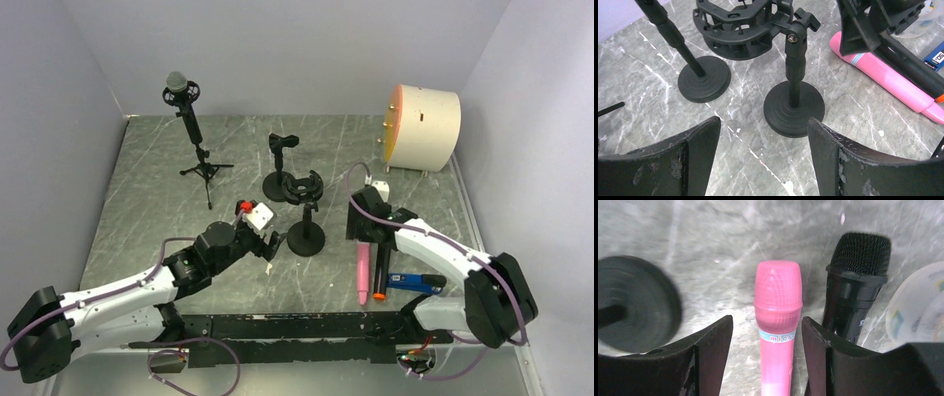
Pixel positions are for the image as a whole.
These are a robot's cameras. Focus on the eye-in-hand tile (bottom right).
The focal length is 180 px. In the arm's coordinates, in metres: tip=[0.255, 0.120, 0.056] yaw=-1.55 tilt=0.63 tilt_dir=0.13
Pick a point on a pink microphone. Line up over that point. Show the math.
Pink microphone: at (777, 302)
Where the gripper would land: (767, 319)
Error right in the picture ≈ 0.008 m
Error up in the picture ≈ 0.015 m
Picture right, in the arm's axes = (cos(yaw), sin(yaw)) = (cos(-1.55), sin(-1.55)) = (0.021, -1.000)
Picture up, in the arm's axes = (-sin(yaw), cos(yaw)) = (1.000, 0.021)
Move = error right × picture right + error up × picture up = 0.008 × (0.021, -1.000) + 0.015 × (1.000, 0.021) = (0.015, -0.008) m
New position = tip + move = (0.255, 0.120) + (0.015, -0.008) = (0.270, 0.112) m
Distance to move = √(0.015² + (-0.008)²) = 0.017 m
Lined up before the move (within 0.02 m)? 0.017 < 0.02, so yes
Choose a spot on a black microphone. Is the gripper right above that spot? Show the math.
Black microphone: at (857, 277)
Where the gripper would land: (767, 319)
Error right in the picture ≈ 0.069 m
Error up in the picture ≈ 0.037 m
Picture right, in the arm's axes = (cos(yaw), sin(yaw)) = (cos(-1.55), sin(-1.55)) = (0.021, -1.000)
Picture up, in the arm's axes = (-sin(yaw), cos(yaw)) = (1.000, 0.021)
Move = error right × picture right + error up × picture up = 0.069 × (0.021, -1.000) + 0.037 × (1.000, 0.021) = (0.038, -0.068) m
New position = tip + move = (0.255, 0.120) + (0.038, -0.068) = (0.293, 0.052) m
Distance to move = √(0.038² + (-0.068)²) = 0.078 m
Lined up (within 0.02 m)? 0.078 ≥ 0.02, so no
